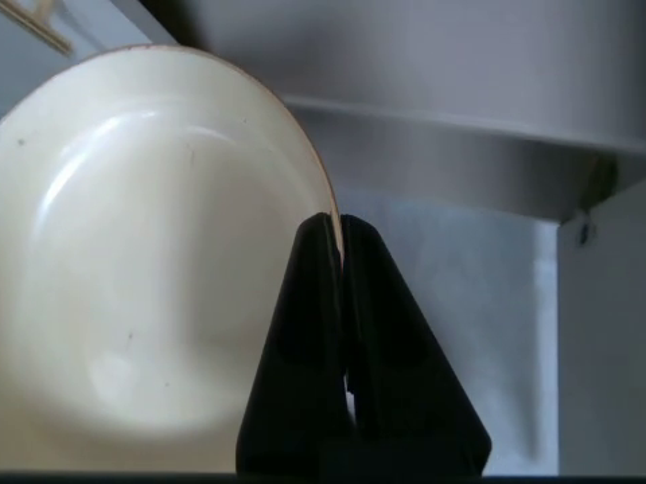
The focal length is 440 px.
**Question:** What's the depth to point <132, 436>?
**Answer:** ~6.1 in

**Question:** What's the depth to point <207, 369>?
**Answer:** ~6.2 in

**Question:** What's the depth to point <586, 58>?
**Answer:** ~13.5 in

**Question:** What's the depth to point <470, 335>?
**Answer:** ~28.8 in

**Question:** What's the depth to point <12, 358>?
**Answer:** ~6.4 in

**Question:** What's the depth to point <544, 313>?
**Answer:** ~27.6 in

